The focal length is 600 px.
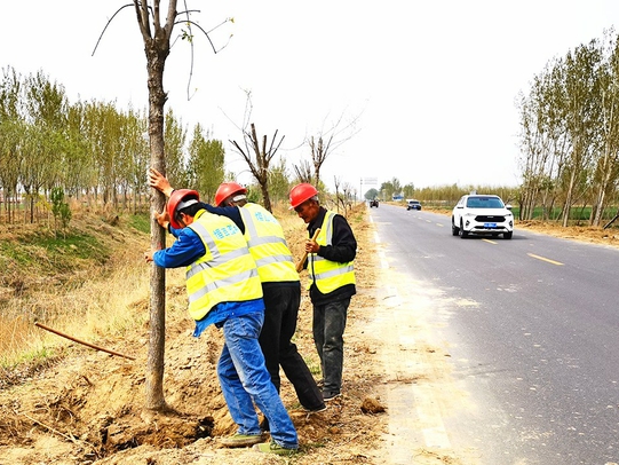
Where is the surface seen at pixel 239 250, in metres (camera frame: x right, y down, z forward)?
(-0.51, 0.13, 4.29)

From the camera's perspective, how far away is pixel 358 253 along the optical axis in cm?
1734

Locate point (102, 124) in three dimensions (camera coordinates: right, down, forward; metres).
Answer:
(-12.55, -6.53, 35.57)

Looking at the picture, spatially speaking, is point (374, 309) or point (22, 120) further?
point (22, 120)

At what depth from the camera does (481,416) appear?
494cm

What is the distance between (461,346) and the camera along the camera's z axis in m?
7.18

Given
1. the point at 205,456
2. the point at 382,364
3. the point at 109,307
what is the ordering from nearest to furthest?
1. the point at 205,456
2. the point at 382,364
3. the point at 109,307

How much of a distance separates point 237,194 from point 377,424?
217 cm

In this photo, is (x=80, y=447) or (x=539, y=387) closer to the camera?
(x=80, y=447)

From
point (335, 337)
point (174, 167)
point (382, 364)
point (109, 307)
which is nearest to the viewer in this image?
point (335, 337)

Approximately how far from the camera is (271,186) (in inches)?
1455

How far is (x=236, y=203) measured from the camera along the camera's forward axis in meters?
5.12

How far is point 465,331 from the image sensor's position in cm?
796

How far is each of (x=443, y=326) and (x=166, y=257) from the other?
16.8 ft

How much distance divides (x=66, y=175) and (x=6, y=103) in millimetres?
5945

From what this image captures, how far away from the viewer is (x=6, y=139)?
24.8 metres

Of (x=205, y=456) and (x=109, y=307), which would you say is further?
(x=109, y=307)

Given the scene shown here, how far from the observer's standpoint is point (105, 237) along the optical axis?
28831mm

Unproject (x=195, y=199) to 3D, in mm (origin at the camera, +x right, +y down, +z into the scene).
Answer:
(-858, -240, 4416)

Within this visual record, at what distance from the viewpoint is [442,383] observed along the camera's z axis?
5.79 metres

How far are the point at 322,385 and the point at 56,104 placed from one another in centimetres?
3100

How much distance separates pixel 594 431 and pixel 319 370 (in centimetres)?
246

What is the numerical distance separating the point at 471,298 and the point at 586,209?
51.7 meters
